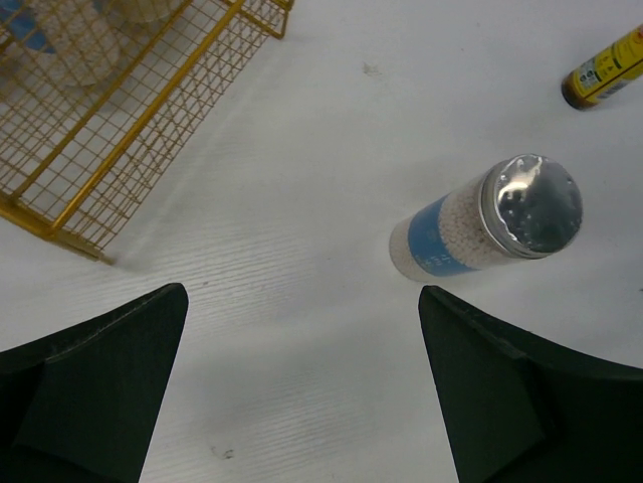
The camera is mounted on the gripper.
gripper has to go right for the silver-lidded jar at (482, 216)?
yep
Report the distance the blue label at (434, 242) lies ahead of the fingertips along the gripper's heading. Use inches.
Around 3.5 in to go.
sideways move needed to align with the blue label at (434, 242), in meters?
Maybe 0.084 m right.
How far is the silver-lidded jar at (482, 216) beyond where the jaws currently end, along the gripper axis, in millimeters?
66 mm or so.
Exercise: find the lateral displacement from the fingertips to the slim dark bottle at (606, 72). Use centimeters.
Roughly 28.0 cm right for the slim dark bottle at (606, 72).
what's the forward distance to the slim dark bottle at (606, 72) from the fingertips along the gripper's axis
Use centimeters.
Still 28.3 cm.
